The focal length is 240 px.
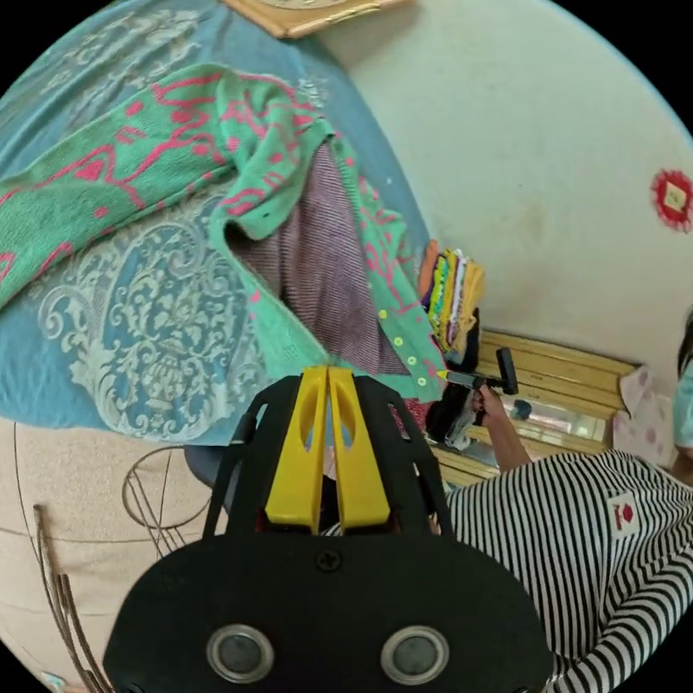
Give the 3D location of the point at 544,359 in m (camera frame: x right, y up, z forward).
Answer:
(1.687, -0.058, 1.678)

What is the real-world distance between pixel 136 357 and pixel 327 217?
51.6 centimetres

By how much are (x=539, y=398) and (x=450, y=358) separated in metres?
1.014

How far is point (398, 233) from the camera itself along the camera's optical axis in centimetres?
81.7

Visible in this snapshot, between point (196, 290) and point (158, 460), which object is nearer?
point (196, 290)

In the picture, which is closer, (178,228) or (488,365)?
(178,228)

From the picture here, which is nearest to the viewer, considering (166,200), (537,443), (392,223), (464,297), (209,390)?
(166,200)

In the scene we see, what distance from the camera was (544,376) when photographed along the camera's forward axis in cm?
162.6

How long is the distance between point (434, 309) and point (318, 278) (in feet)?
2.307

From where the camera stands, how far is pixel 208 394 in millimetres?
426

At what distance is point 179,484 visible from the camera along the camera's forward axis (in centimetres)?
99.3

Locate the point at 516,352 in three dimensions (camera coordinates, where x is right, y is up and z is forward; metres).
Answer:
(1.473, -0.008, 1.830)

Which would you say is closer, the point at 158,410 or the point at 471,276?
the point at 158,410

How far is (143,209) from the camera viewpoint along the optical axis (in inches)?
10.44

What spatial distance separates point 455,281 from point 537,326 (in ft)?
3.730

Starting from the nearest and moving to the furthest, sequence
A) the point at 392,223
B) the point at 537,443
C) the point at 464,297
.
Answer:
1. the point at 392,223
2. the point at 464,297
3. the point at 537,443

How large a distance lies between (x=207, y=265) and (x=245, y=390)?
0.266 metres

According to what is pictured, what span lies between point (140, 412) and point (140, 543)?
144.1cm

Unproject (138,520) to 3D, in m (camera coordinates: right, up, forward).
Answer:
(-1.175, -0.948, 0.804)

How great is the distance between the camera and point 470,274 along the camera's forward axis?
1068mm

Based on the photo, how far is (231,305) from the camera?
44.0 centimetres

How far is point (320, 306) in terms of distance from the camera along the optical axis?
0.598 m

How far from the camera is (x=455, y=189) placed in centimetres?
87.5
